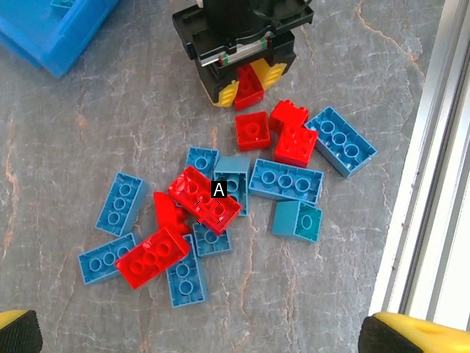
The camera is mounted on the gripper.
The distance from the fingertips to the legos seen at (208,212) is twenty-one centimetres.
